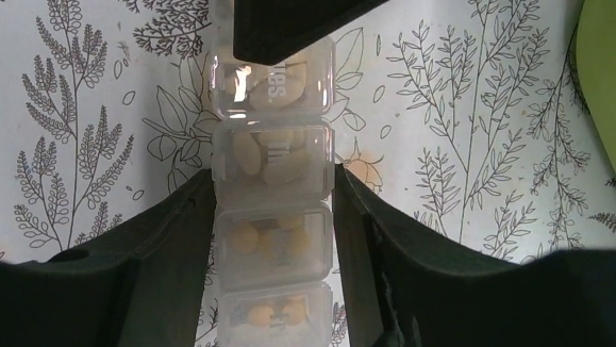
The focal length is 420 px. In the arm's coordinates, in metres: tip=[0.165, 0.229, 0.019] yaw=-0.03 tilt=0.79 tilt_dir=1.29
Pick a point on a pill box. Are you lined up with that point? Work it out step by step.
Pill box: at (280, 324)
Spot straight below the gripper: (273, 177)
Offset right in the picture ≈ 0.001 m
Offset up in the picture ≈ -0.050 m
Picture right, in the arm's axes = (cos(yaw), sin(yaw)) = (cos(-0.03), sin(-0.03)) = (1.000, -0.030)
Picture up, in the arm's axes = (-sin(yaw), cos(yaw)) = (0.030, 1.000)
Move = offset right * picture right + offset up * picture up = 0.001 * (1.000, -0.030) + (-0.050) * (0.030, 1.000) = (-0.001, -0.050) m
New position = tip + move = (0.165, 0.229) + (-0.001, -0.050) = (0.164, 0.179) m
Distance to move = sqrt((-0.001)^2 + (-0.050)^2) = 0.050 m
Lined up (within 0.02 m)? 0.050 >= 0.02, so no
